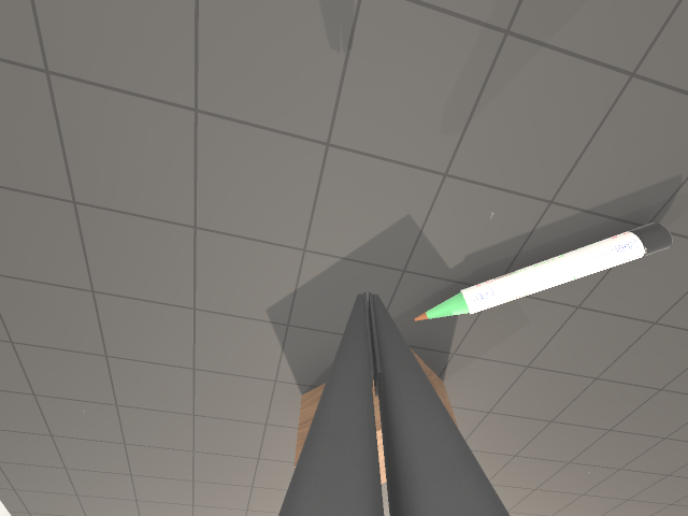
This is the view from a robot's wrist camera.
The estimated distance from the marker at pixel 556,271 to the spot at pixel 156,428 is 316mm.
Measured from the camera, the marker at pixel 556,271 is 170mm away.
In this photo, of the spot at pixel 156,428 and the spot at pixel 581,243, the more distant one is the spot at pixel 156,428.
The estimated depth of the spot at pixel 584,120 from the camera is 142mm.
